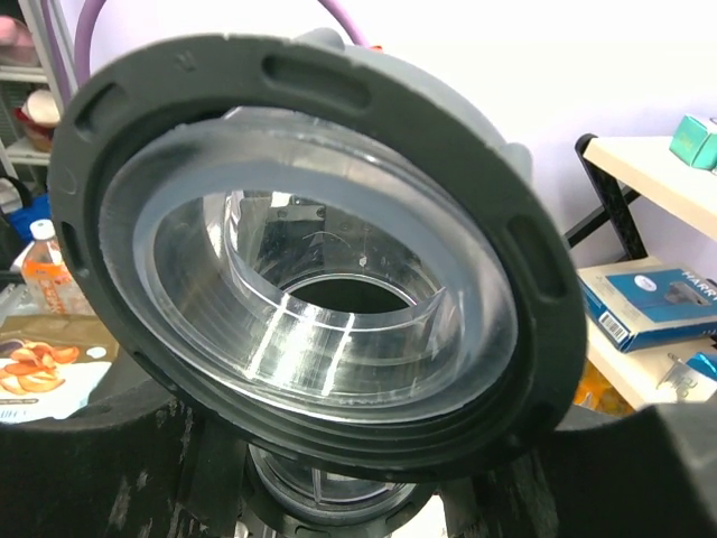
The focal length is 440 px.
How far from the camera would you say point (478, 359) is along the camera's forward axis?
63 millimetres

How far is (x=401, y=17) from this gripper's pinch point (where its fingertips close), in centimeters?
49.5

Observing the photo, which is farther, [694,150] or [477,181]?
[694,150]

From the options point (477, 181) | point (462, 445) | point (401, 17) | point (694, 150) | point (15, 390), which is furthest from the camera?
point (15, 390)

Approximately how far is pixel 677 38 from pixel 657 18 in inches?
1.50

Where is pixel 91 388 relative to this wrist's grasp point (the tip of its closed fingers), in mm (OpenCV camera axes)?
(-394, 153, 495)

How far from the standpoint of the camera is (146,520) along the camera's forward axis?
70mm

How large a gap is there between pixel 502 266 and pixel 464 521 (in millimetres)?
65

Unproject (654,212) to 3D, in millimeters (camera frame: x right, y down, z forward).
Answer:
(425, -85, 631)

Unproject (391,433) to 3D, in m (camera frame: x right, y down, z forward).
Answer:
(0.005, 0.027, 0.074)

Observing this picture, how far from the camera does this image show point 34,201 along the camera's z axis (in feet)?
6.668

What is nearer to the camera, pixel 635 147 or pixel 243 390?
pixel 243 390

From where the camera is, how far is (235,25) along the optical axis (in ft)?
1.765

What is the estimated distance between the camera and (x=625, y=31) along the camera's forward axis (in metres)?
0.521

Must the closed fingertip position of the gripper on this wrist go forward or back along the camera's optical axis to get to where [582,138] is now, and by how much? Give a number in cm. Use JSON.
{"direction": "forward", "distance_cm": 35.2}

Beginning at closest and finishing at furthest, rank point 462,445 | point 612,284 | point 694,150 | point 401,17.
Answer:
point 462,445
point 694,150
point 401,17
point 612,284

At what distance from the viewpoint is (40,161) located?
2072 mm

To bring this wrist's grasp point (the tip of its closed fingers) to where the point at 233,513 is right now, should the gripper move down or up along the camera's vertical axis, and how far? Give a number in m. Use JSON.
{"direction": "down", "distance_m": 0.041}

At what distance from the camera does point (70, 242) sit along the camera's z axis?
0.066 m

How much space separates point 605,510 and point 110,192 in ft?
0.234

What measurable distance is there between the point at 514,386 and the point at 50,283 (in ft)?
2.709

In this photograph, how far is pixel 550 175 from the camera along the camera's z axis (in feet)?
2.085

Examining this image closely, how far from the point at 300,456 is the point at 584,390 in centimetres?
67.9

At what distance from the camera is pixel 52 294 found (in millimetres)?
716

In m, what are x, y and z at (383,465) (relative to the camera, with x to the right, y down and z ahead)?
(0.004, 0.032, 0.073)

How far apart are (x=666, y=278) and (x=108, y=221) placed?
0.697 meters

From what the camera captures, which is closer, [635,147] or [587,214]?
[635,147]
